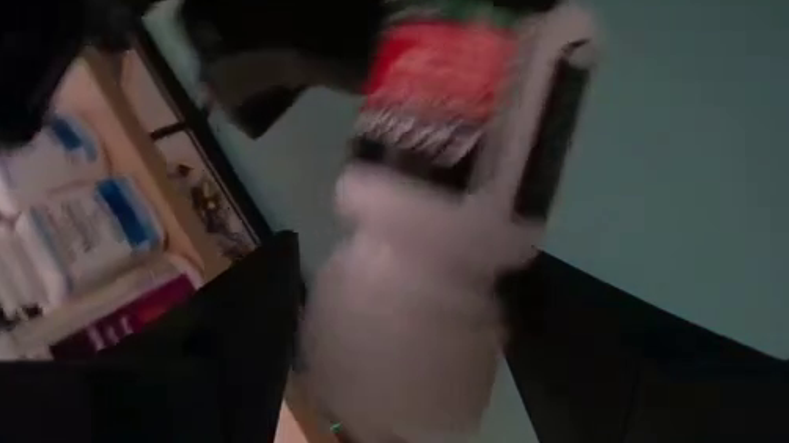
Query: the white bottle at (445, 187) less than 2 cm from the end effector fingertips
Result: no
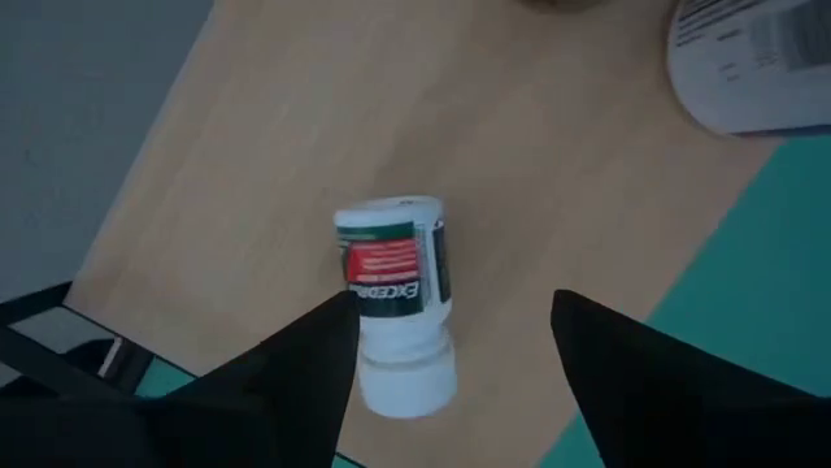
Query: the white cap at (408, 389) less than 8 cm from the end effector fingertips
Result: yes
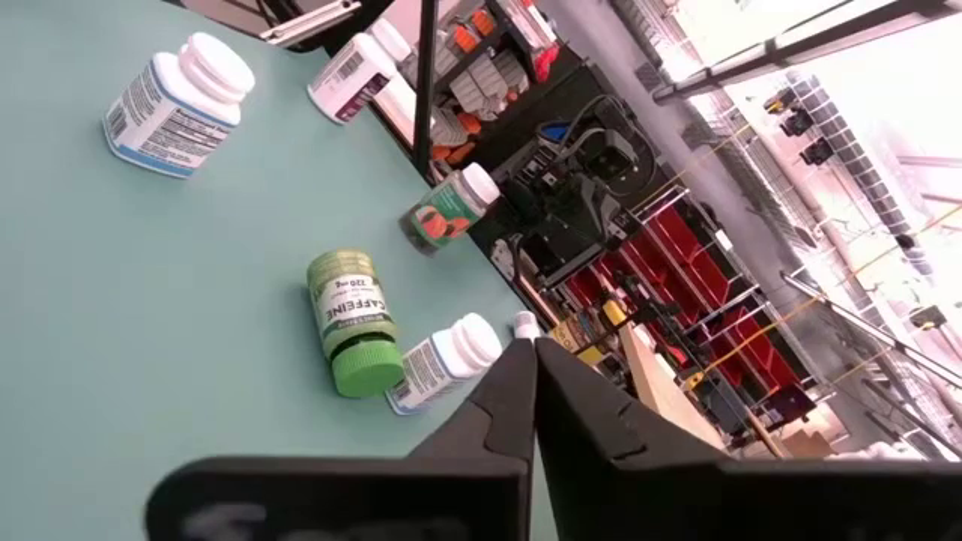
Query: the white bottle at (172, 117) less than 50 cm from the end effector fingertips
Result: yes
